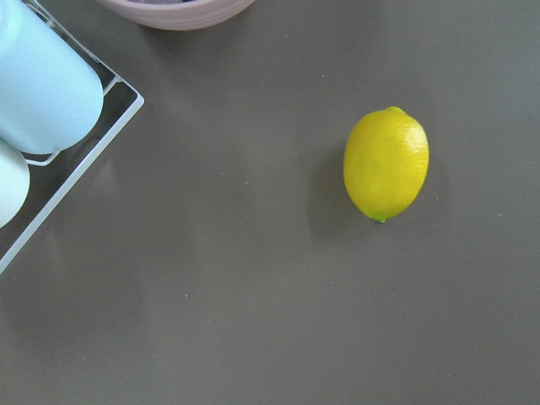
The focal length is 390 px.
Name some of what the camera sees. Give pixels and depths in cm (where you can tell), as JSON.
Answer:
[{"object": "pink bowl", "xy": [177, 9]}, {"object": "brown table", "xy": [211, 296], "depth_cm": 35.0}]

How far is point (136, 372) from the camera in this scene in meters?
0.34

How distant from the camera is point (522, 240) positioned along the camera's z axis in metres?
0.36

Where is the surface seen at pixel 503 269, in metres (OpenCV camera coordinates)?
(0.212, 0.059, 0.357)

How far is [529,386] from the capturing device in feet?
1.15

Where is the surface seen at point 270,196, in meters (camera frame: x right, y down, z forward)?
(0.000, -0.008, 0.358)

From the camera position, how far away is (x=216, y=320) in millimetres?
349

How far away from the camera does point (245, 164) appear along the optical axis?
1.180ft

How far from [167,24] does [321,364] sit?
1.014ft

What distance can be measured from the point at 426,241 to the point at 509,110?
148mm

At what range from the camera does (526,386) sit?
1.147 ft

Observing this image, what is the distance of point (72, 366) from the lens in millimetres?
344

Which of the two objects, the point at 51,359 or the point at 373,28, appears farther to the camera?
the point at 373,28

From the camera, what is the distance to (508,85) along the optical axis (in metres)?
0.37

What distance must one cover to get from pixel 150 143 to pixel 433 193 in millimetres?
263

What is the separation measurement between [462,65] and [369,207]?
0.18m
